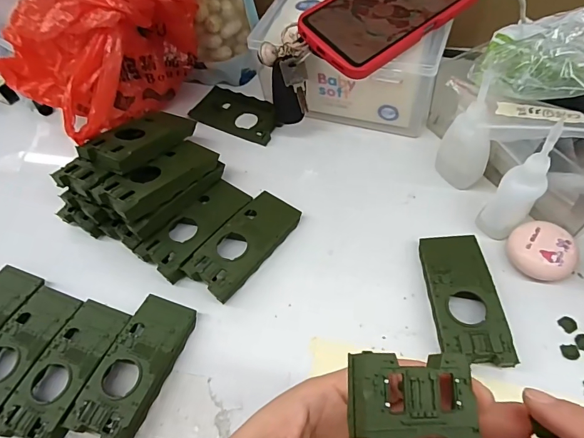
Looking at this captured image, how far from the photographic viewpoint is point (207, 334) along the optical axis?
317 mm

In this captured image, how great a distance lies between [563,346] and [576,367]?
0.050 feet

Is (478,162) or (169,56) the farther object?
(169,56)

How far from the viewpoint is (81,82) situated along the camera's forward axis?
335mm

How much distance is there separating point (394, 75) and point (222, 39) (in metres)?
0.20

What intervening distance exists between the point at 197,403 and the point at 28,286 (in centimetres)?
18.2

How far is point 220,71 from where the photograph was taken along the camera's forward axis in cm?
46.9

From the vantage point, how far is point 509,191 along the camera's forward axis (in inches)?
11.86

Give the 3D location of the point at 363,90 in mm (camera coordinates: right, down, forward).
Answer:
(69, -123, 386)

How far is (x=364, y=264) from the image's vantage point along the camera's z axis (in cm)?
33.6

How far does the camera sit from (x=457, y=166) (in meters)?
0.35

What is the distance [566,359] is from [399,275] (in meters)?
0.13

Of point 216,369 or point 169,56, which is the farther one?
point 169,56

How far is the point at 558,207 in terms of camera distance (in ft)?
1.02

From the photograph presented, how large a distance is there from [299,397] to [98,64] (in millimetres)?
310

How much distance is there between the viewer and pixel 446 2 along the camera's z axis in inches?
14.10

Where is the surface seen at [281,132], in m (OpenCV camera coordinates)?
(-0.011, -0.093, 0.435)

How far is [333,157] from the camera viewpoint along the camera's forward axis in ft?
1.33

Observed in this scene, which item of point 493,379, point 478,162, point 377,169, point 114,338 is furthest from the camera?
point 377,169

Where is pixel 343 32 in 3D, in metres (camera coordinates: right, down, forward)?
(0.044, -0.157, 0.343)

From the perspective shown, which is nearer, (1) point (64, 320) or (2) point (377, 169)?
(1) point (64, 320)

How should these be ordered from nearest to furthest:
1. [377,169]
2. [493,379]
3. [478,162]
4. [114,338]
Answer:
[493,379] < [114,338] < [478,162] < [377,169]

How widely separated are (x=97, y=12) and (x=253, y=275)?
0.792 ft
